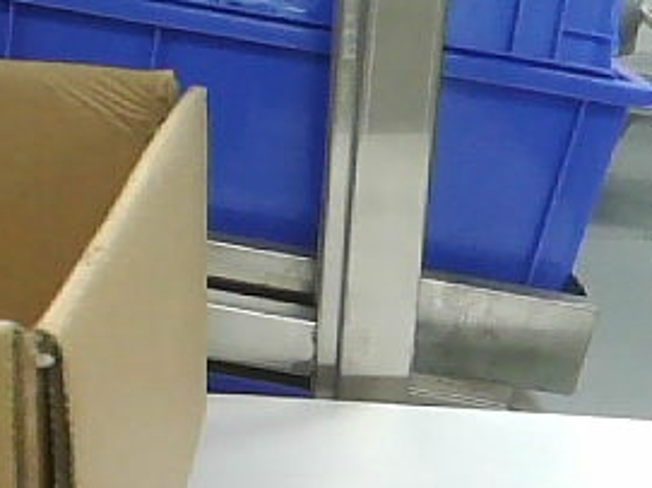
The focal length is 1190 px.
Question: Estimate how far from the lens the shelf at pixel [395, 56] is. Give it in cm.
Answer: 74.4

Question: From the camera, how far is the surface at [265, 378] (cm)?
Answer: 80.9

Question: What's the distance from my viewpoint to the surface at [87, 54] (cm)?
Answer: 79.4

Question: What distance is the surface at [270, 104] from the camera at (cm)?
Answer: 81.2

